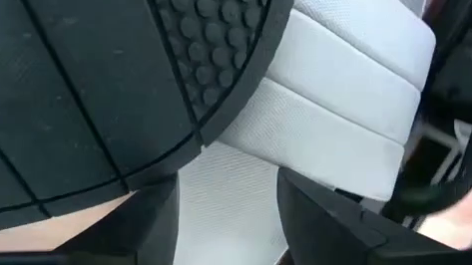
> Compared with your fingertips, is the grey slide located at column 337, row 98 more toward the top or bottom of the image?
top
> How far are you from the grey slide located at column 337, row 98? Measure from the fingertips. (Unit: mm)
roughly 48 mm
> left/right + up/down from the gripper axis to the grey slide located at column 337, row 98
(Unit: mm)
right 38 mm, then up 24 mm
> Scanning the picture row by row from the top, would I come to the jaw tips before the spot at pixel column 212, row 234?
yes
